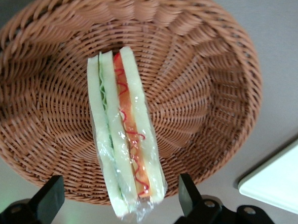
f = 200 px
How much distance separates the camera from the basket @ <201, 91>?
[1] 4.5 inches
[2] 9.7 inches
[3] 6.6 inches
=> [2] 9.7 inches
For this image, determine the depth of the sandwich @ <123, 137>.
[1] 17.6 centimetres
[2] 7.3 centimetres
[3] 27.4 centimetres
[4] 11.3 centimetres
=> [1] 17.6 centimetres
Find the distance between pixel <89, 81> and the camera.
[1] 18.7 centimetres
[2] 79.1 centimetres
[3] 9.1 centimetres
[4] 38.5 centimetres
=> [1] 18.7 centimetres
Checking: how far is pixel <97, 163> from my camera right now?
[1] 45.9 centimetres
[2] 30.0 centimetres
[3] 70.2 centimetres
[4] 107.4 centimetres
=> [2] 30.0 centimetres
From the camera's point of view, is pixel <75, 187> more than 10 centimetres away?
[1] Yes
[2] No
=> [1] Yes
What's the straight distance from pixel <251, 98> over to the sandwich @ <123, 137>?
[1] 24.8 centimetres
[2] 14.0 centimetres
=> [2] 14.0 centimetres
